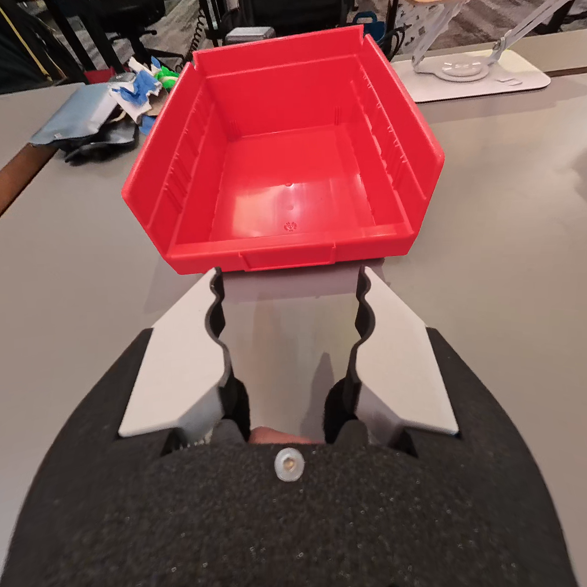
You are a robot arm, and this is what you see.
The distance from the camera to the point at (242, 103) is 13.7 in.
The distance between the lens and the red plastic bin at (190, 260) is 8.1 in.
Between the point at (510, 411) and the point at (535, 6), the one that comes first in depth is the point at (510, 411).
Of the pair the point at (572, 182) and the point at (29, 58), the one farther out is the point at (29, 58).
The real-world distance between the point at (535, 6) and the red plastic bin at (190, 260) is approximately 161.3 in.
